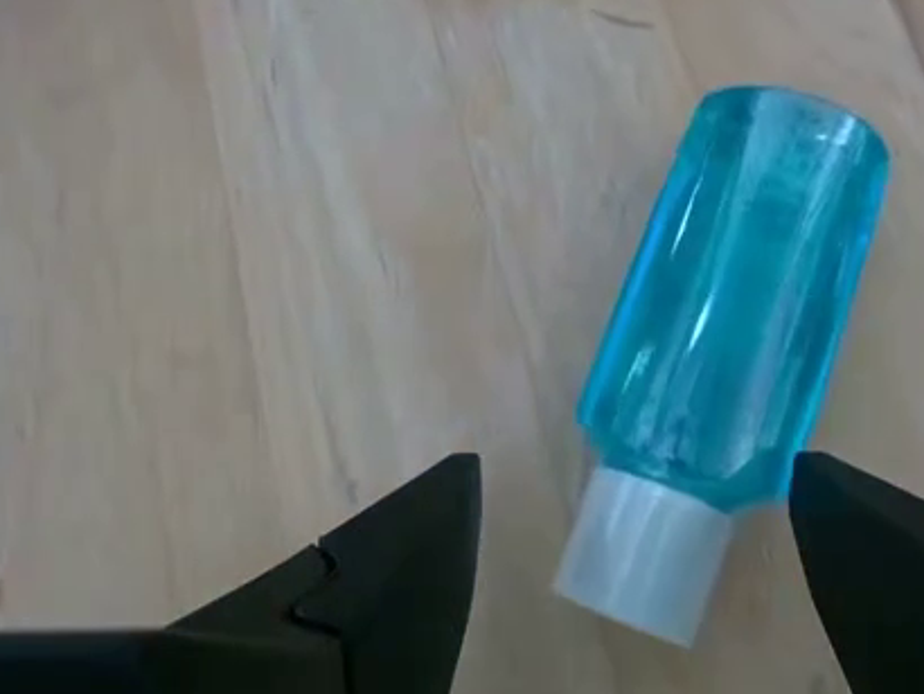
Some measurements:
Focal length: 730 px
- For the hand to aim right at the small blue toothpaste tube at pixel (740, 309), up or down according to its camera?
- up
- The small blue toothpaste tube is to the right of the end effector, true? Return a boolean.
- true
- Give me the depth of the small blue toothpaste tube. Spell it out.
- eleven centimetres
